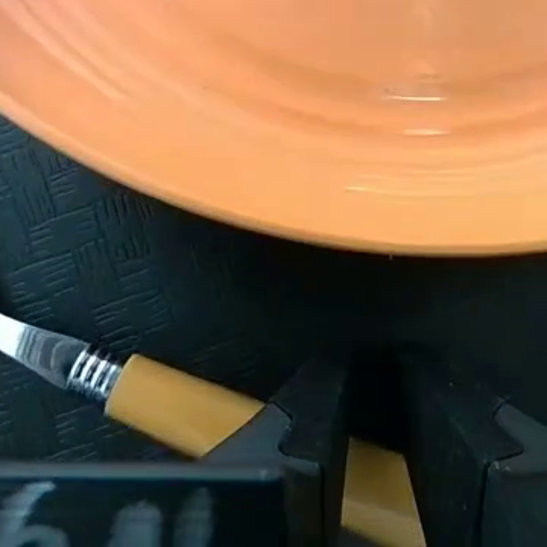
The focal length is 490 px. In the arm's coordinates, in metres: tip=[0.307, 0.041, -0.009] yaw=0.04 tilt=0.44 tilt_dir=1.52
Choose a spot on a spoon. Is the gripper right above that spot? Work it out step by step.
Spoon: pixel (26, 357)
Where the gripper would land: (376, 363)
Error right in the picture ≈ -0.074 m
Error up in the picture ≈ 0.001 m
Picture right, in the arm's axes = (cos(yaw), sin(yaw)) = (cos(0.04), sin(0.04)) = (0.999, 0.040)
Picture up, in the arm's axes = (-sin(yaw), cos(yaw)) = (-0.040, 0.999)
Move = error right × picture right + error up × picture up = -0.074 × (0.999, 0.040) + 0.001 × (-0.040, 0.999) = (-0.074, -0.002) m
New position = tip + move = (0.307, 0.041) + (-0.074, -0.002) = (0.233, 0.039) m
Distance to move = √((-0.074)² + (-0.002)²) = 0.074 m
Lined up (within 0.02 m)? 0.074 ≥ 0.02, so no
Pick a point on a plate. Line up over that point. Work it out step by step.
Plate: pixel (376, 113)
Where the gripper would land: (376, 363)
Error right in the picture ≈ -0.001 m
Error up in the picture ≈ 0.053 m
Picture right, in the arm's axes = (cos(yaw), sin(yaw)) = (cos(0.04), sin(0.04)) = (0.999, 0.040)
Picture up, in the arm's axes = (-sin(yaw), cos(yaw)) = (-0.040, 0.999)
Move = error right × picture right + error up × picture up = -0.001 × (0.999, 0.040) + 0.053 × (-0.040, 0.999) = (-0.003, 0.053) m
New position = tip + move = (0.307, 0.041) + (-0.003, 0.053) = (0.304, 0.094) m
Distance to move = √((-0.003)² + 0.053²) = 0.053 m
Lined up to begin with (within 0.02 m)? 0.053 ≥ 0.02, so no
